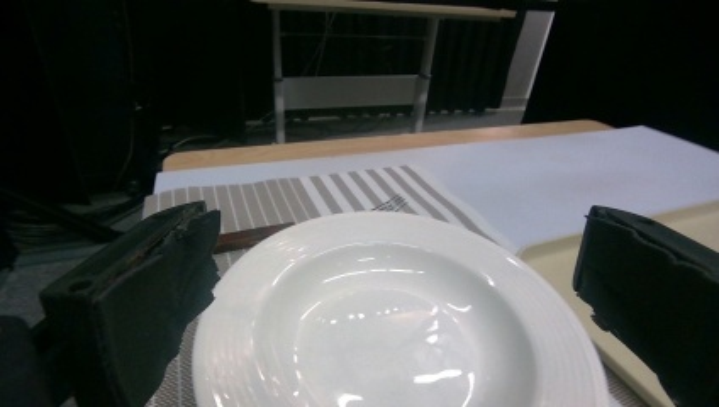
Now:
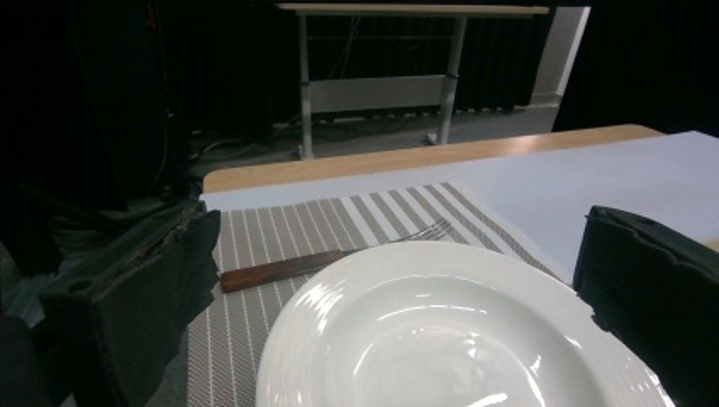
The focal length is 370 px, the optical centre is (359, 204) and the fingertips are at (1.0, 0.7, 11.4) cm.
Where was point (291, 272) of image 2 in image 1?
[244, 242]
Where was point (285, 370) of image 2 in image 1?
[226, 327]
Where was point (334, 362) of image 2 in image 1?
[278, 320]
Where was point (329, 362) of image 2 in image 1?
[273, 320]
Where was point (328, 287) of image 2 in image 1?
[274, 251]
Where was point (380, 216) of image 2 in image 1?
[337, 193]
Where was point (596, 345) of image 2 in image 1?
[535, 311]
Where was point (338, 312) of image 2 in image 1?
[282, 275]
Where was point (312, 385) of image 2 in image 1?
[254, 340]
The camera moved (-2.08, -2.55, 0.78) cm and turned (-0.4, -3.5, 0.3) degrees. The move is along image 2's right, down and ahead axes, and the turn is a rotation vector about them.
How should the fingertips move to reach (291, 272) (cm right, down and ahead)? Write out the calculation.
Match in image 1: (244, 242)
Lens distortion: small
Corrected for the turn = (244, 242) rotated by (0.4, 3.5, -0.3) degrees = (269, 239)
Shift in y = 239 - 272 = -33 px
Pixels from centre = 239 - 204 = 35 px
Depth = (focal length × move down - pixels from centre × move ahead) / shift = (370 × (-2.55) - 35 × 0.78) / (-33) = (-943.5 - 27.3) / (-33) = -970.8 / (-33) = 29.4 cm
Right of the camera = (x - centre x) × depth / focal length = (291 - 359) × 29.4 / 370 = -5.4 cm
Down from the camera = (y - centre y) × depth / focal length = (272 - 204) × 29.4 / 370 = 5.4 cm
From the fingertips = (right, down, depth) - fingertips = (-5.4, 5.4, 29.4) - (1.0, 0.7, 11.4) = (-6.4, 4.7, 18.0) cm
Between the fingers? no
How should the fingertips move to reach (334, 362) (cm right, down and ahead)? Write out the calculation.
Match in image 1: (278, 320)
Lens distortion: small
Corrected for the turn = (278, 320) rotated by (0.4, 3.5, -0.3) degrees = (302, 316)
Shift in y = 316 - 362 = -46 px
Pixels from centre = 316 - 204 = 112 px
Depth = (focal length × move down - pixels from centre × move ahead) / shift = (370 × (-2.55) - 112 × 0.78) / (-46) = (-943.5 - 87.36) / (-46) = -1030.86 / (-46) = 22.4 cm
Right of the camera = (x - centre x) × depth / focal length = (334 - 359) × 22.4 / 370 = -1.5 cm
Down from the camera = (y - centre y) × depth / focal length = (362 - 204) × 22.4 / 370 = 9.6 cm
From the fingertips = (right, down, depth) - fingertips = (-1.5, 9.6, 22.4) - (1.0, 0.7, 11.4) = (-2.5, 8.9, 11.0) cm
Between the fingers? no
